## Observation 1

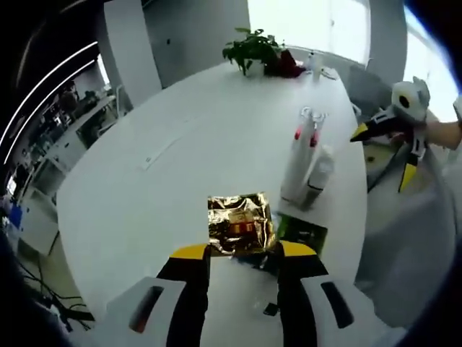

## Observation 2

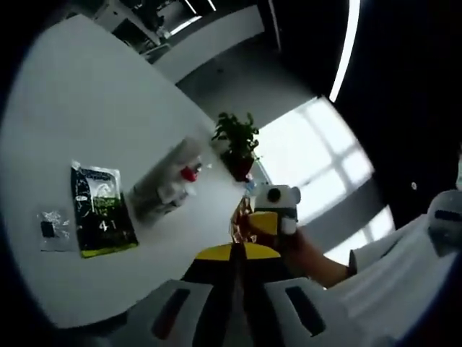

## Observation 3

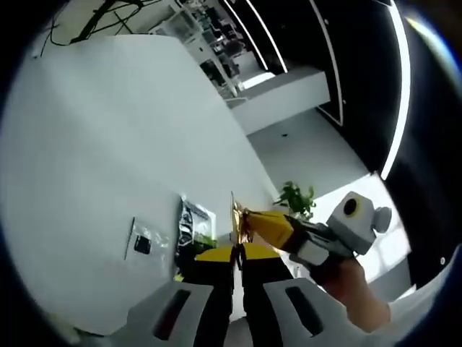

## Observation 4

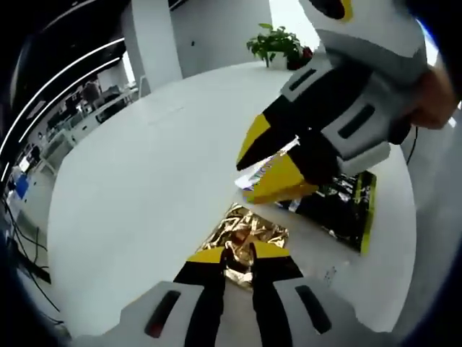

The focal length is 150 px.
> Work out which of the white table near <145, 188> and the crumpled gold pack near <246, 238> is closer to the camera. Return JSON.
{"answer": "crumpled gold pack"}
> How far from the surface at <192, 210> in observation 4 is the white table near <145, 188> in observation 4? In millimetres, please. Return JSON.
{"answer_mm": 89}
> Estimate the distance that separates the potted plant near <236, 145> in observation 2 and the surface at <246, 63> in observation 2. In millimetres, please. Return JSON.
{"answer_mm": 2905}
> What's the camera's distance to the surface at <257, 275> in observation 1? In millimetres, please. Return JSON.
{"answer_mm": 211}
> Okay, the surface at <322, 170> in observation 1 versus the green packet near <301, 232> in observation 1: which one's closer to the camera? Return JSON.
{"answer": "surface at <322, 170> in observation 1"}
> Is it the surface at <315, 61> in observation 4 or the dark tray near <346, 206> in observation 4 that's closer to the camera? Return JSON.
{"answer": "surface at <315, 61> in observation 4"}
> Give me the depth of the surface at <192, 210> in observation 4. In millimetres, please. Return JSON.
{"answer_mm": 157}
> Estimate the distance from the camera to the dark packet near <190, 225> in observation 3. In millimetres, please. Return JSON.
{"answer_mm": 258}
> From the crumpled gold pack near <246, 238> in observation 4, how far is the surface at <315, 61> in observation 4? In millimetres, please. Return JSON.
{"answer_mm": 160}
